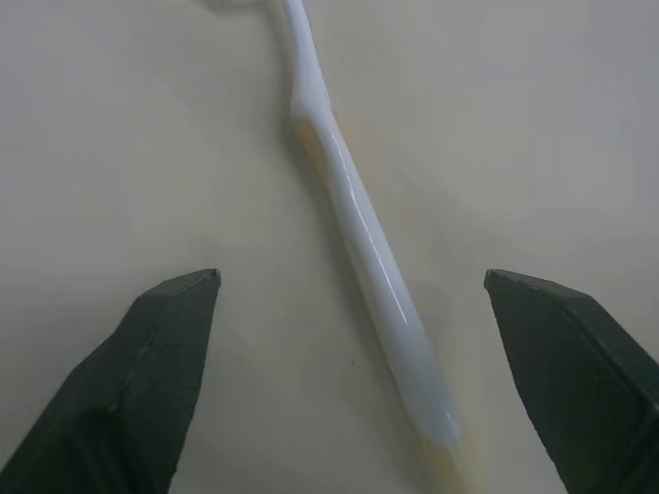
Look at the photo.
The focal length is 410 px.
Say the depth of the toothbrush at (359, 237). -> Roughly 10.7 cm from the viewpoint.
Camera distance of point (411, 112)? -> Looks like 11.9 cm.
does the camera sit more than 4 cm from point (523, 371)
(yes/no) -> Yes.
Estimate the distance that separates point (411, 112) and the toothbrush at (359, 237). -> That's roughly 4.2 cm.
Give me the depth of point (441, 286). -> It's 10.7 cm away.
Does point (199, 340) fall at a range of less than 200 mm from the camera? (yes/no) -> Yes.
